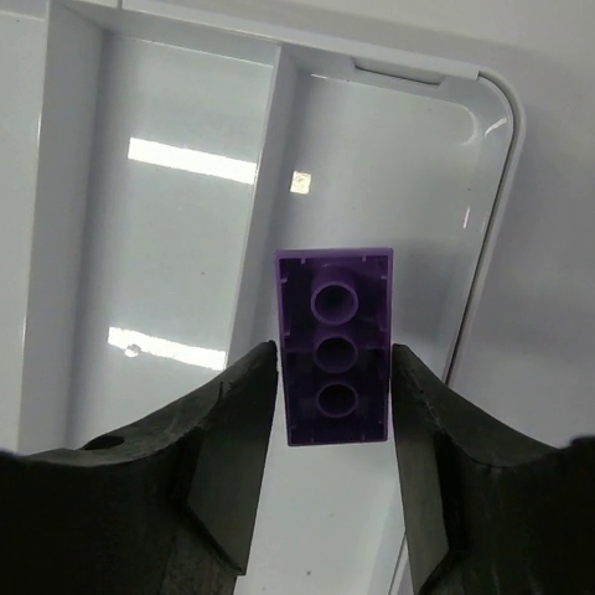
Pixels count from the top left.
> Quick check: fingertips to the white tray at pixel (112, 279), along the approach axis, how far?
Around 2.3 inches.
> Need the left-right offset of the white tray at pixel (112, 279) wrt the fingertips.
Left 3.9 inches.
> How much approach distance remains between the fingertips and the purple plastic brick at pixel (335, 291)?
Around 0.4 inches.
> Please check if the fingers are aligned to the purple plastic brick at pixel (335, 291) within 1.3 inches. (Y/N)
Y.
